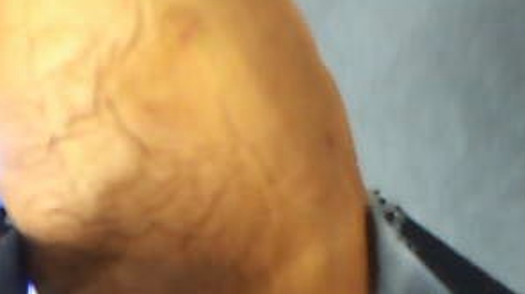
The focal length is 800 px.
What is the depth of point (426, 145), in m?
0.312
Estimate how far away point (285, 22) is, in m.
0.115
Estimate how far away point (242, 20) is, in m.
0.107
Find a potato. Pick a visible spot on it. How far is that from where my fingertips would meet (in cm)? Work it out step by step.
Where the fingertips would meet: pixel (211, 218), depth ~ 13.4 cm
Potato: pixel (155, 118), depth ~ 10.2 cm
Forward = object depth - fingertip depth = 10.2 - 13.4 = -3.2 cm
Right of the fingertips ~ -0.7 cm
Down from the fingertips ~ -1.9 cm
Straight-line distance = sqrt(forward**2 + right**2 + down**2) = sqrt((-3.2)**2 + (-0.7)**2 + (-1.9)**2) = 3.8 cm
